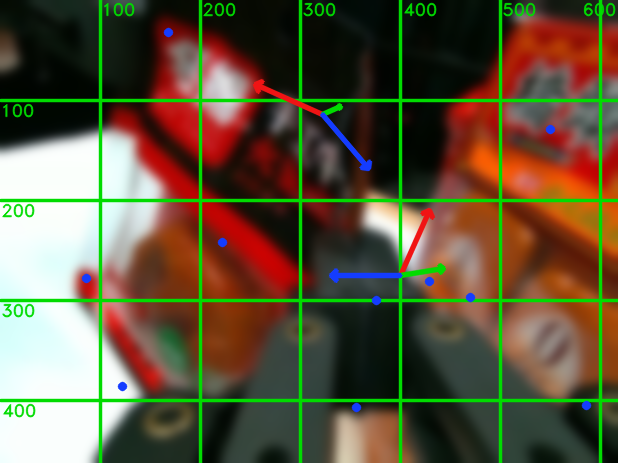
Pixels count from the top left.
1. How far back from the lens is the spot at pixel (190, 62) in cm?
12.2cm.
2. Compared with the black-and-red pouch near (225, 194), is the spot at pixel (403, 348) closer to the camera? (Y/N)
Y.
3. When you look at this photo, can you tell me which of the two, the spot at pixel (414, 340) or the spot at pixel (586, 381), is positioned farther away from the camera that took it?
The spot at pixel (586, 381).
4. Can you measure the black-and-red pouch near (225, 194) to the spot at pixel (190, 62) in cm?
4.0cm.
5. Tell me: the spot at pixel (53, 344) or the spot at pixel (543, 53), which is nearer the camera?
The spot at pixel (543, 53).
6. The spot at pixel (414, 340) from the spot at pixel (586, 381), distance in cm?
10.6cm.
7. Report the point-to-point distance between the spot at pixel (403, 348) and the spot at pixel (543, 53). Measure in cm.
19.6cm.
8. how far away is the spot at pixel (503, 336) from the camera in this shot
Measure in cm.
17.5cm.
